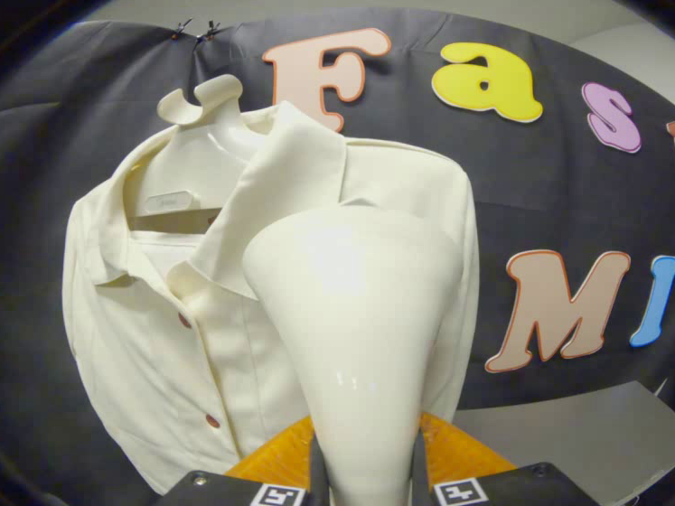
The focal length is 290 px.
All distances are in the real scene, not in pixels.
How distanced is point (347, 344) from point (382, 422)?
0.036 m

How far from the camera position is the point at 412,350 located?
0.099 metres

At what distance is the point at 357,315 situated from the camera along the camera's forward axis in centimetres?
9.9

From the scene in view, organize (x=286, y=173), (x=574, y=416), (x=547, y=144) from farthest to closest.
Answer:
(x=547, y=144)
(x=574, y=416)
(x=286, y=173)

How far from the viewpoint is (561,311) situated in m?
0.468

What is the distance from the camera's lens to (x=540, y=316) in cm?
47.8

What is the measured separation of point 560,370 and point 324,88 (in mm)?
893

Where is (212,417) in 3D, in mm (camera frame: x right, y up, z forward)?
(-104, -141, 176)

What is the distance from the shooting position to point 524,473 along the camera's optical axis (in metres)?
0.047

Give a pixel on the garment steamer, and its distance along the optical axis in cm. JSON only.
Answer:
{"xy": [356, 330], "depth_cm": 9.8}

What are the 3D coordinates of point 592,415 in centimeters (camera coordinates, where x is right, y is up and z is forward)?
(46.2, -33.2, 28.7)

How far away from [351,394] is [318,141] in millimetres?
158

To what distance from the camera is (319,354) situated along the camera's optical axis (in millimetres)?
99

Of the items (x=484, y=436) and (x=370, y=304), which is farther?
(x=484, y=436)

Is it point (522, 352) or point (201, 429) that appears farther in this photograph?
point (522, 352)

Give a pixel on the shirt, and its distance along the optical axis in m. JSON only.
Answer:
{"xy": [166, 311], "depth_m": 0.177}

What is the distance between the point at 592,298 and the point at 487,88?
1.885 feet

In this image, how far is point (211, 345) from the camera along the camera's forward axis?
6.69 inches

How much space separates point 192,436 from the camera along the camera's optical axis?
18.6 centimetres
